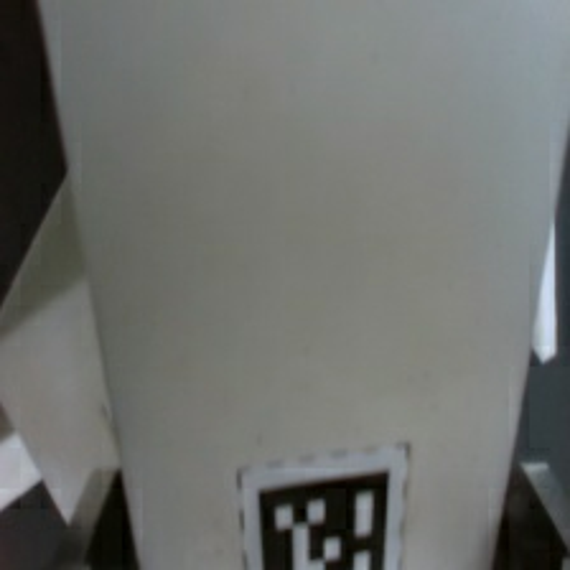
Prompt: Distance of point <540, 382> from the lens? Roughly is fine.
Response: 11 inches

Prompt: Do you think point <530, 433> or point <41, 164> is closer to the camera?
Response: point <41, 164>

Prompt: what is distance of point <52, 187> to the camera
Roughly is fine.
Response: 8 inches

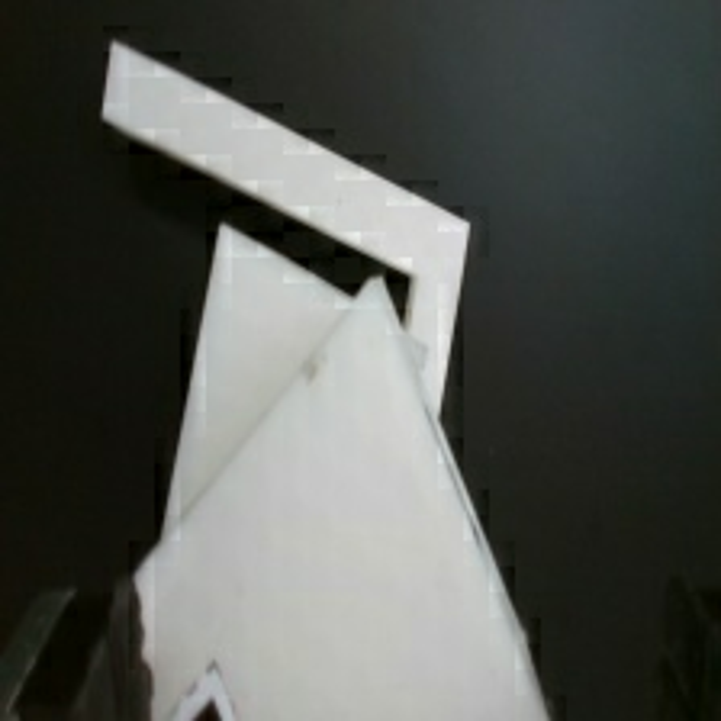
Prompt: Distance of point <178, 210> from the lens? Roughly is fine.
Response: 10 inches

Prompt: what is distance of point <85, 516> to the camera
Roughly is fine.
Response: 10 inches

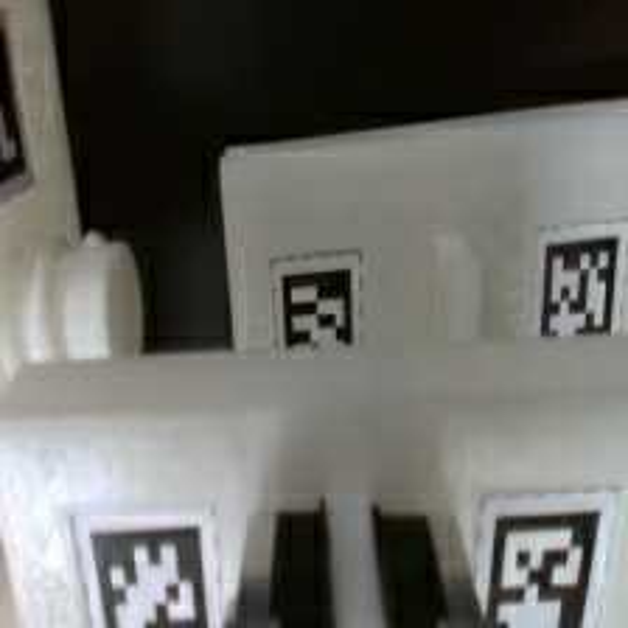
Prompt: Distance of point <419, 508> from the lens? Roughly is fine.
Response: 3 inches

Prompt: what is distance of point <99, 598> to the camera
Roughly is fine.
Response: 3 inches

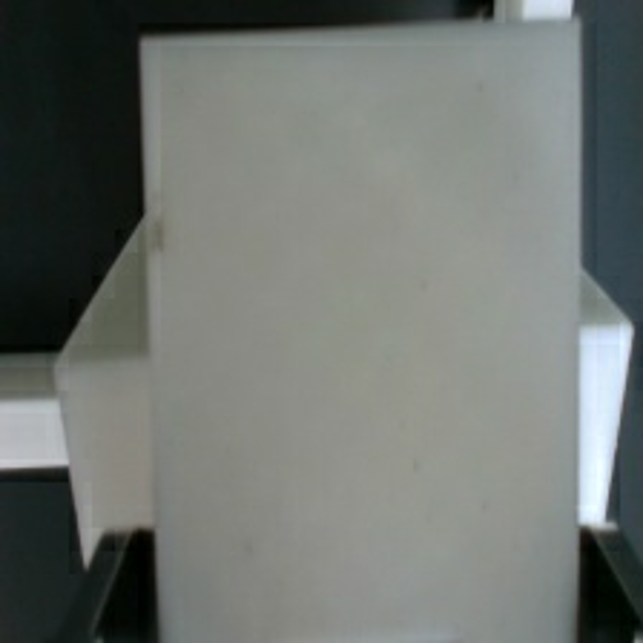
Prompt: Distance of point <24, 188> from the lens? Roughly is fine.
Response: 8 inches

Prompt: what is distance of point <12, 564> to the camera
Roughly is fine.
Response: 10 inches

